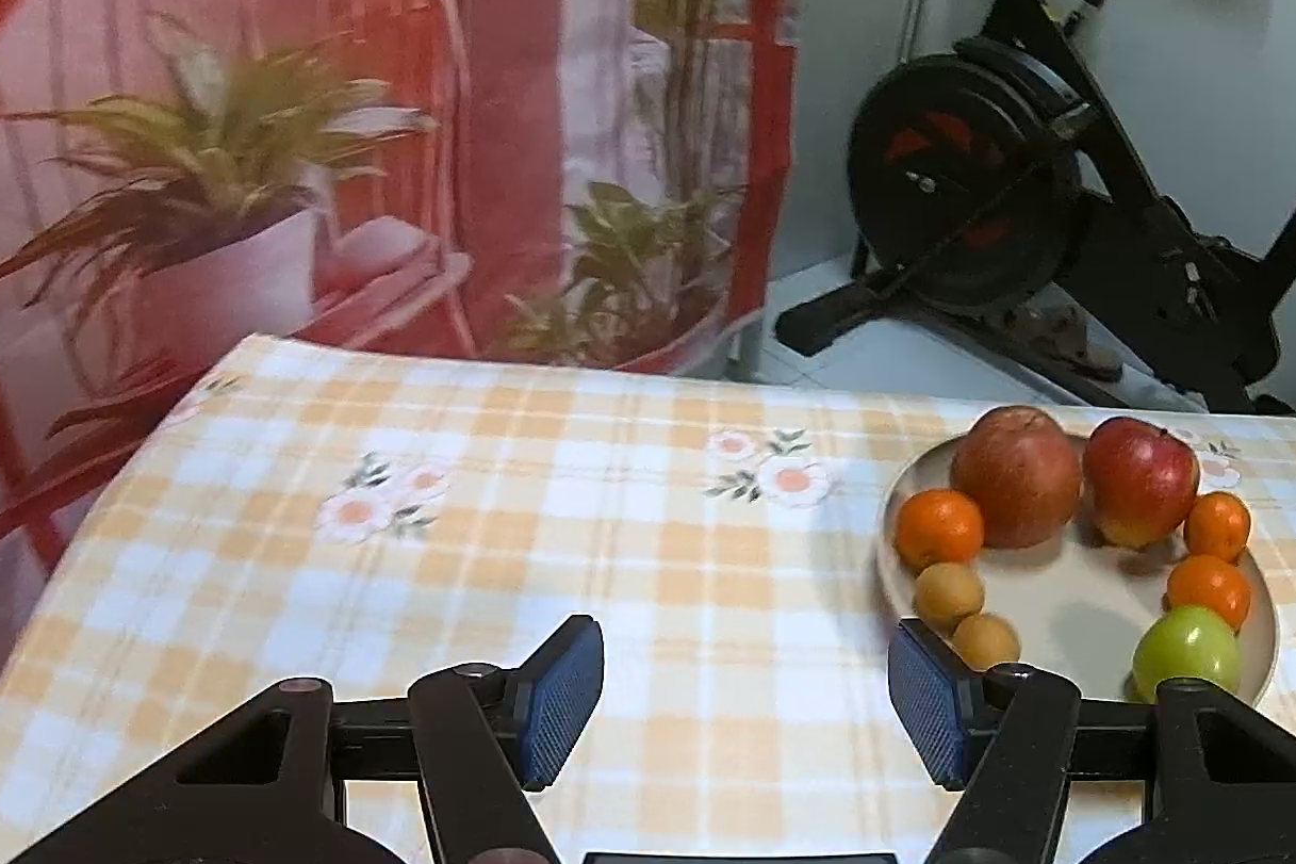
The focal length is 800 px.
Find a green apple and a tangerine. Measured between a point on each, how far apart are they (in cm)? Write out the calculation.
Green apple: at (1186, 639), depth ≈ 26.8 cm
Tangerine: at (938, 524), depth ≈ 32.5 cm
Gap across the image ≈ 10.0 cm
Depth gap = 32.5 − 26.8 = 5.7 cm
Straight-line distance = √(gap across the image² + depth gap²) = √(10.0² + 5.7²) = 11.5 cm
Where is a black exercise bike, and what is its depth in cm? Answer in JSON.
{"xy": [973, 207], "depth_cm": 127.4}
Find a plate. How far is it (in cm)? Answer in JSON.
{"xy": [1080, 601], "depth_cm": 33.4}
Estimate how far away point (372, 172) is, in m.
0.517
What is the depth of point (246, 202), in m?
0.436
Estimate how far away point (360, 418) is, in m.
0.401
